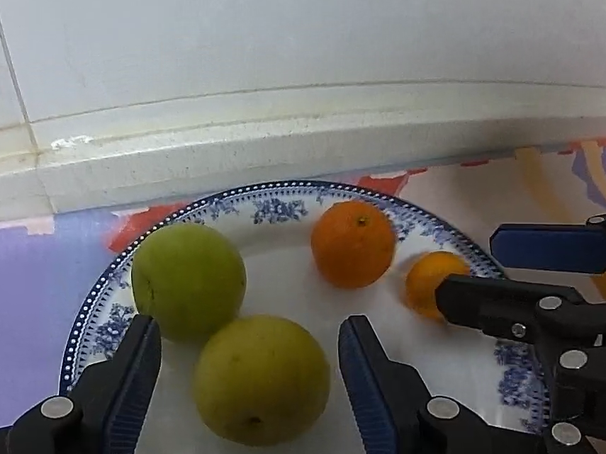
**If you average the pixel positions of the green fruit at x=260, y=387 and the small orange at x=354, y=236, is the result to the right or left of the green fruit at x=260, y=387?**
Right

**A curtain drawn sideways across the camera's view hides the small orange at x=354, y=236 sooner than the green fruit at x=260, y=387. Was it drawn from the right or left?**
Right

**Which statement about distance from the camera is true: the green fruit at x=260, y=387 is nearer or the small orange at x=354, y=236 is nearer?**
The green fruit is nearer

